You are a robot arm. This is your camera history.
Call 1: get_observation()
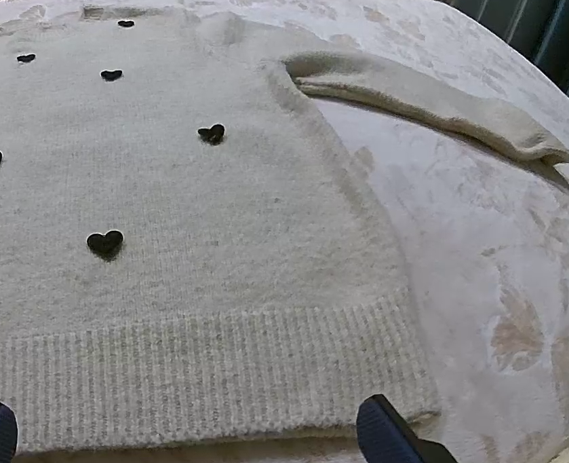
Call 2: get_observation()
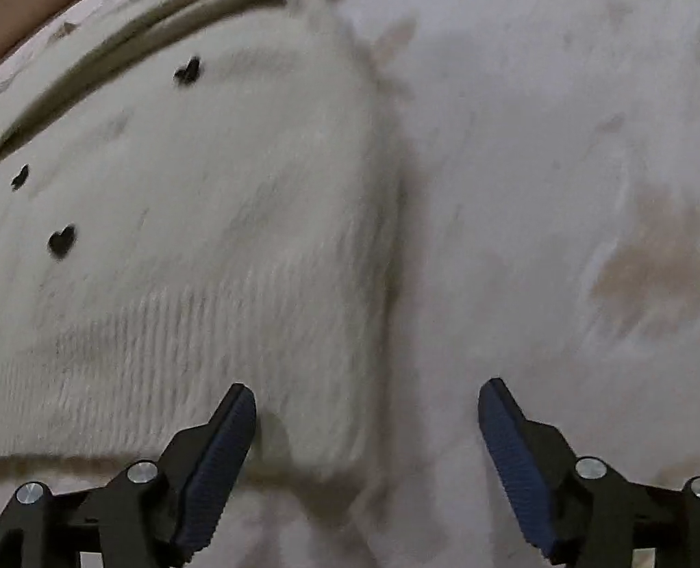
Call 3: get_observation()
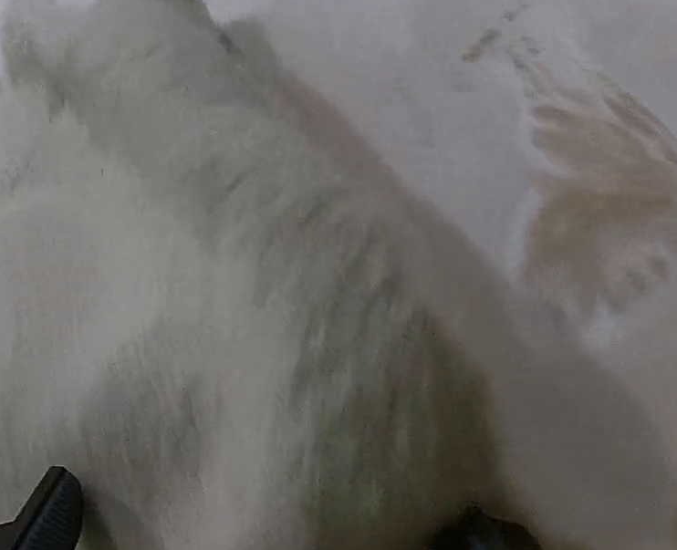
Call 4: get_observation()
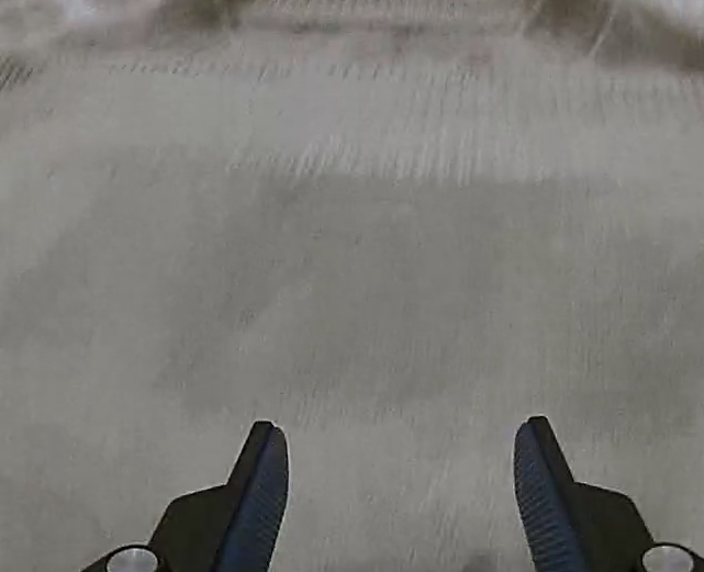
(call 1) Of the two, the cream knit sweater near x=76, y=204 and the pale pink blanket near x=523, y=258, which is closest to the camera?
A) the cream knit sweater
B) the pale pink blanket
A
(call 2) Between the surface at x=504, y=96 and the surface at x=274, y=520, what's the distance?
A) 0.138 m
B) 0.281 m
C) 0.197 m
C
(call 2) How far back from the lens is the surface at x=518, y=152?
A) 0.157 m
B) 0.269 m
A
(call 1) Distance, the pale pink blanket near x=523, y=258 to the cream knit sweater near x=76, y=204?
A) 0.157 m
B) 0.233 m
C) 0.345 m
C
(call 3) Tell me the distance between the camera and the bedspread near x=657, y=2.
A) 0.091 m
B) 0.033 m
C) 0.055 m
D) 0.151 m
D
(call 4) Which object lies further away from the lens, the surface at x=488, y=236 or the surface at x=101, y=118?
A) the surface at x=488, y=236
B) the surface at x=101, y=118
B
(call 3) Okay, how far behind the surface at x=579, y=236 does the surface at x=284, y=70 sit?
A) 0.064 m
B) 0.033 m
A
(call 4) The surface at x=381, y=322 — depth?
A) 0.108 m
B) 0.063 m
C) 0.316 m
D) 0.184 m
D
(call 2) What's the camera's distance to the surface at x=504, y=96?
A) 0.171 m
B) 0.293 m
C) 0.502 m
A
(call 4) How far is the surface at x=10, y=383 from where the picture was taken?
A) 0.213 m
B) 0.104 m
A
